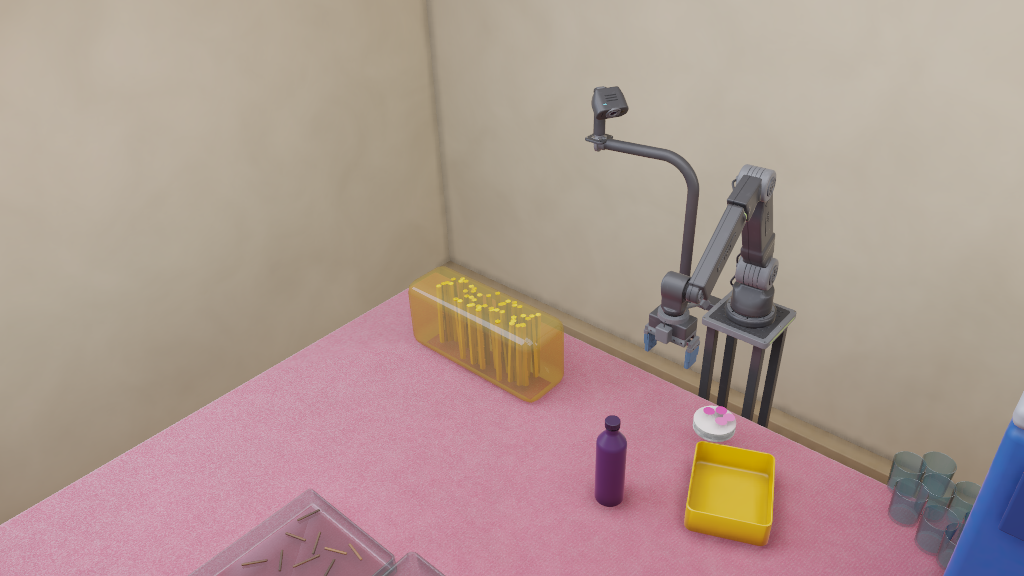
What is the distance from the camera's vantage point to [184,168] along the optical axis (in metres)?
2.745

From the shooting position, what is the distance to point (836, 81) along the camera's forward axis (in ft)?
7.582

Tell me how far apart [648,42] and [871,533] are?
1.739 meters

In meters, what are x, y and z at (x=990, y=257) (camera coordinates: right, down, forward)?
(1.390, -0.089, 2.237)

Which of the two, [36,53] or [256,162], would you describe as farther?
[256,162]

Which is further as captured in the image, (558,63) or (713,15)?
(558,63)

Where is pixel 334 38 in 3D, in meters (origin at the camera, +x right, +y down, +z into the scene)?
(-0.699, -0.982, 3.032)

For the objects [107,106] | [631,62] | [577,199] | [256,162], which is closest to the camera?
[107,106]

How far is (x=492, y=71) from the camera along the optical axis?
127.44 inches

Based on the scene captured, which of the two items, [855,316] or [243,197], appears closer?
[855,316]

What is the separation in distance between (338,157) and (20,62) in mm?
1227

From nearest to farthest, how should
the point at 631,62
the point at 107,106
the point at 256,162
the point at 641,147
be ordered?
the point at 641,147, the point at 107,106, the point at 631,62, the point at 256,162

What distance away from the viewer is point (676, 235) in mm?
2967

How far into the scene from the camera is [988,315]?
231.3 cm

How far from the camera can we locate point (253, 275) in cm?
312.7

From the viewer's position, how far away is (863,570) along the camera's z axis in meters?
1.606

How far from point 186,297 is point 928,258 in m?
2.579

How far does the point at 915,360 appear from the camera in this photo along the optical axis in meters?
2.533

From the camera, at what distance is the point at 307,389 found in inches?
84.76

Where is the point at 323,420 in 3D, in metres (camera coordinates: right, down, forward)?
(-0.500, 0.352, 2.045)

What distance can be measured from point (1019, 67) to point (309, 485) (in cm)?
208.2

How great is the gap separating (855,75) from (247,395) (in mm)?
1979

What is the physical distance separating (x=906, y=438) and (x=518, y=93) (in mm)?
1961
